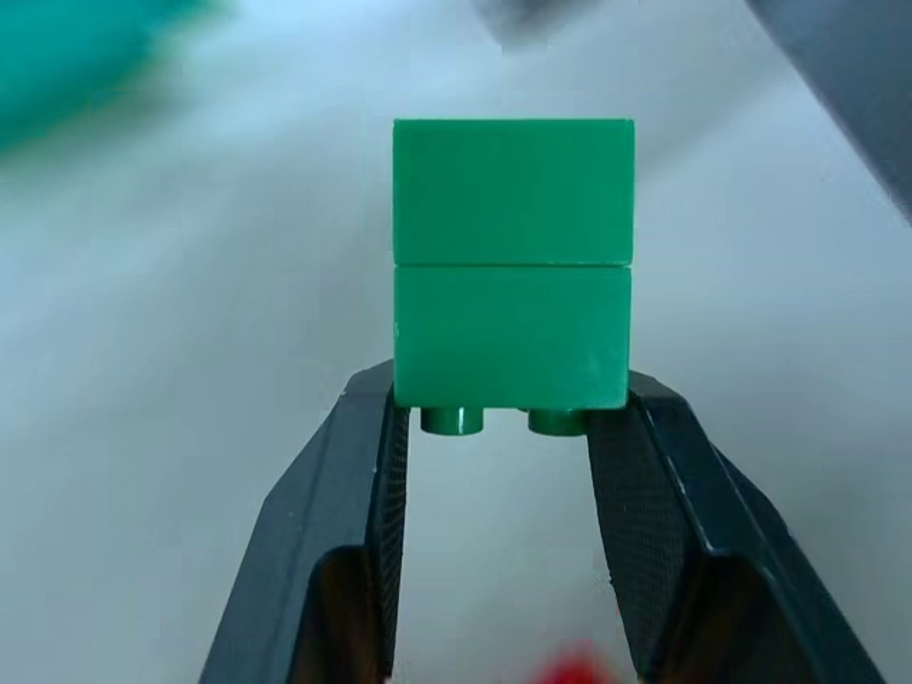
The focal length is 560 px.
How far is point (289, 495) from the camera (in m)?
0.065
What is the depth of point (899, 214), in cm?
21.3
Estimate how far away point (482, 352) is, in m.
0.078
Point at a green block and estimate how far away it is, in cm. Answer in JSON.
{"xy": [495, 193], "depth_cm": 7.8}
